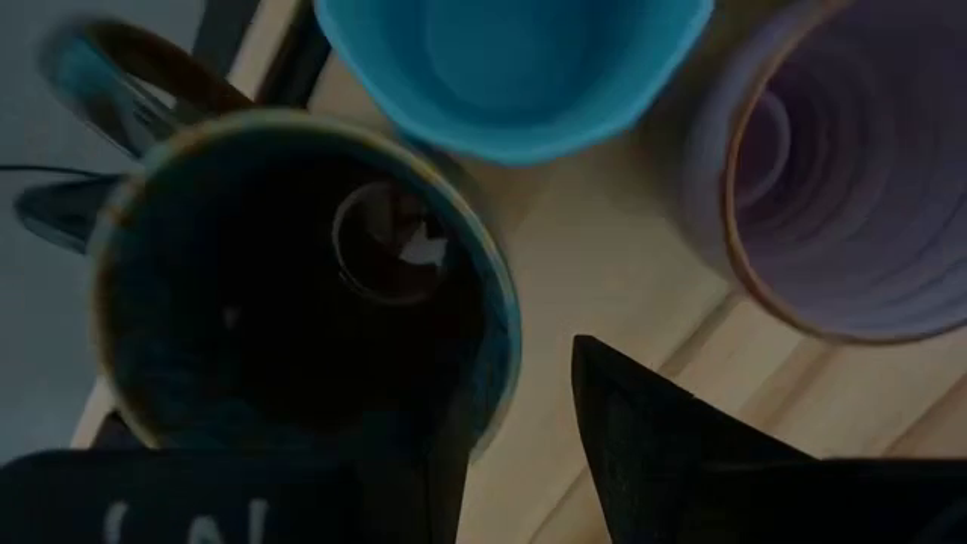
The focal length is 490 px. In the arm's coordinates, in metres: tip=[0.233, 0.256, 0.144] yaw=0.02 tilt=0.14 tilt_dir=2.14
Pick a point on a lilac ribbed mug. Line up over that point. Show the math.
Lilac ribbed mug: at (824, 180)
Going straight down, the gripper lands at: (529, 263)
Error right in the picture ≈ 0.105 m
Error up in the picture ≈ 0.037 m
Picture right, in the arm's axes = (cos(yaw), sin(yaw)) = (cos(0.02), sin(0.02)) = (1.000, 0.020)
Picture up, in the arm's axes = (-sin(yaw), cos(yaw)) = (-0.020, 1.000)
Move = error right · picture right + error up · picture up = 0.105 · (1.000, 0.020) + 0.037 · (-0.020, 1.000) = (0.104, 0.039) m
Goal = tip + move = (0.233, 0.256) + (0.104, 0.039) = (0.337, 0.295) m
Length of the move = √(0.104² + 0.039²) = 0.111 m
Lined up already (within 0.02 m)? 0.111 ≥ 0.02, so no
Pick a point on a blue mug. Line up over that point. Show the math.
Blue mug: at (508, 80)
Going straight down, the gripper lands at: (529, 263)
Error right in the picture ≈ -0.009 m
Error up in the picture ≈ 0.075 m
Picture right, in the arm's axes = (cos(yaw), sin(yaw)) = (cos(0.02), sin(0.02)) = (1.000, 0.020)
Picture up, in the arm's axes = (-sin(yaw), cos(yaw)) = (-0.020, 1.000)
Move = error right · picture right + error up · picture up = -0.009 · (1.000, 0.020) + 0.075 · (-0.020, 1.000) = (-0.010, 0.075) m
Goal = tip + move = (0.233, 0.256) + (-0.010, 0.075) = (0.223, 0.331) m
Length of the move = √((-0.010)² + 0.075²) = 0.076 m
Lined up already (within 0.02 m)? 0.076 ≥ 0.02, so no
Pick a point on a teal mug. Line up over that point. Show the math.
Teal mug: at (343, 241)
Going straight down, the gripper lands at: (529, 263)
Error right in the picture ≈ -0.079 m
Error up in the picture ≈ 0.012 m
Picture right, in the arm's axes = (cos(yaw), sin(yaw)) = (cos(0.02), sin(0.02)) = (1.000, 0.020)
Picture up, in the arm's axes = (-sin(yaw), cos(yaw)) = (-0.020, 1.000)
Move = error right · picture right + error up · picture up = -0.079 · (1.000, 0.020) + 0.012 · (-0.020, 1.000) = (-0.079, 0.010) m
Goal = tip + move = (0.233, 0.256) + (-0.079, 0.010) = (0.154, 0.266) m
Length of the move = √((-0.079)² + 0.010²) = 0.080 m
Lined up already (within 0.02 m)? 0.080 ≥ 0.02, so no
